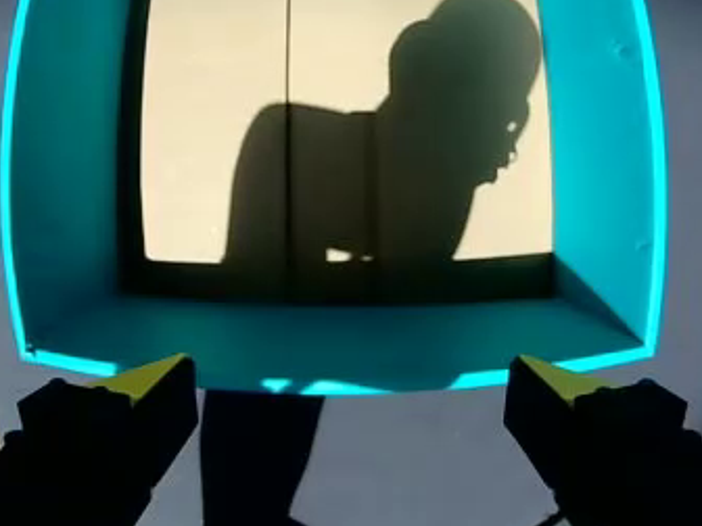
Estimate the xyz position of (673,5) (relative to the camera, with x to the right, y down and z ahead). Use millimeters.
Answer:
(335, -248, 303)

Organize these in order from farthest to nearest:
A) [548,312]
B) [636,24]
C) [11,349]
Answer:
[11,349]
[548,312]
[636,24]

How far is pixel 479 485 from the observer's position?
376 mm

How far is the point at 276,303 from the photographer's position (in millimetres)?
341

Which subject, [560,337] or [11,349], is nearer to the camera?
[560,337]

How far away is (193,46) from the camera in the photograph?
308 mm

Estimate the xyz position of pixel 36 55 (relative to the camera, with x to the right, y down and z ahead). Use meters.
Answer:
(-0.197, -0.120, 0.200)

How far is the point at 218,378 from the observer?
21.2 cm

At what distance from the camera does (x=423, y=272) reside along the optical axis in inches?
13.30

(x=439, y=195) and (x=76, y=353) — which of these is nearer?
(x=76, y=353)

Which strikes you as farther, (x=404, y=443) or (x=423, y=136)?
(x=404, y=443)

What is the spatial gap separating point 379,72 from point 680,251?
0.33 m

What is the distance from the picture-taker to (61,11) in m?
0.21

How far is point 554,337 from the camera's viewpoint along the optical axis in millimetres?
248

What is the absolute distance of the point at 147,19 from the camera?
0.30 meters

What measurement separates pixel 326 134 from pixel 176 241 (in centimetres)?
14.6

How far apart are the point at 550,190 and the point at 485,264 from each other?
81mm

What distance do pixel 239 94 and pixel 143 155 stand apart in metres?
0.09

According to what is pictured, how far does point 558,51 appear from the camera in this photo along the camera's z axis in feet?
0.94

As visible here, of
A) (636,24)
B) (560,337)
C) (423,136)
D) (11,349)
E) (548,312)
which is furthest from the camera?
(11,349)

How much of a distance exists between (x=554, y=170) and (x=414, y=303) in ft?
0.51

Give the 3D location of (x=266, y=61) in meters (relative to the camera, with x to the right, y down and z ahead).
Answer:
(-0.066, -0.154, 0.311)

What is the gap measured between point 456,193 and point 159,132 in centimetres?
24.0
